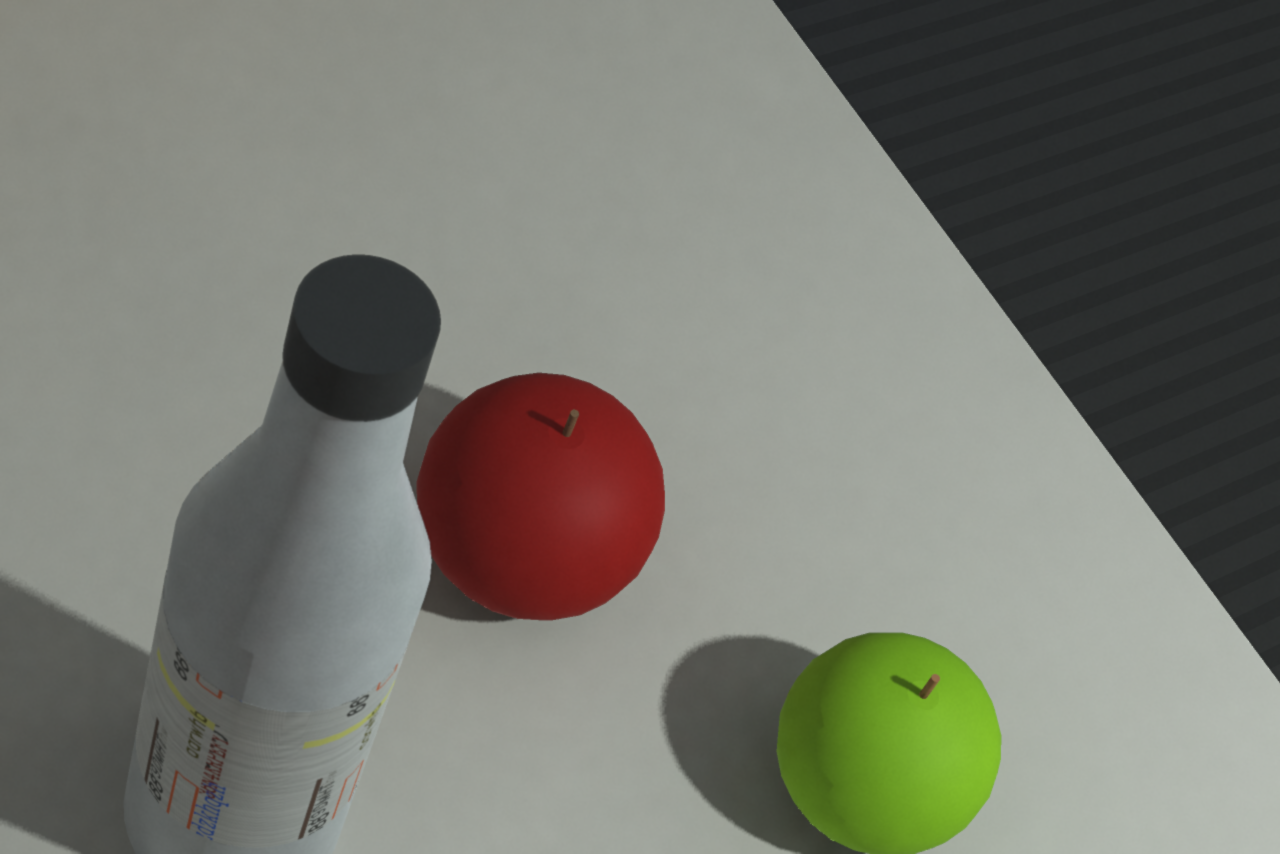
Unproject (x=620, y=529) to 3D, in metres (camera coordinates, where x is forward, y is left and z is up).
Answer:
(0.701, 0.006, -0.029)

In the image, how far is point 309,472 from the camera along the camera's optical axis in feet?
1.713

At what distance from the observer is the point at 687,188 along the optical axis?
85.5 cm

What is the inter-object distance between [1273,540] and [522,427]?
51.50 inches

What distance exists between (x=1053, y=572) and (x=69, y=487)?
31.1cm

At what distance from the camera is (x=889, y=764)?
2.239 feet

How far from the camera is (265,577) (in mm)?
545

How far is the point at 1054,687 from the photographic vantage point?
2.546 ft

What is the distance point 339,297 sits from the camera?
19.73 inches

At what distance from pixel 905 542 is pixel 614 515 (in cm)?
13.2

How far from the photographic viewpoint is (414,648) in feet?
2.384

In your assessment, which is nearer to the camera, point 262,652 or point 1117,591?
point 262,652

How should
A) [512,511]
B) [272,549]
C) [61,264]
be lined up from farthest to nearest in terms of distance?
1. [61,264]
2. [512,511]
3. [272,549]

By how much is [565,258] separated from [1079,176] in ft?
4.305

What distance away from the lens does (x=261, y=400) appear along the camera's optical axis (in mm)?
762

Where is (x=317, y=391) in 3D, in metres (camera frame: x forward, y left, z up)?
(0.501, 0.065, 0.007)

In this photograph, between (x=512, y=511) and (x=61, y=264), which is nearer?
(x=512, y=511)
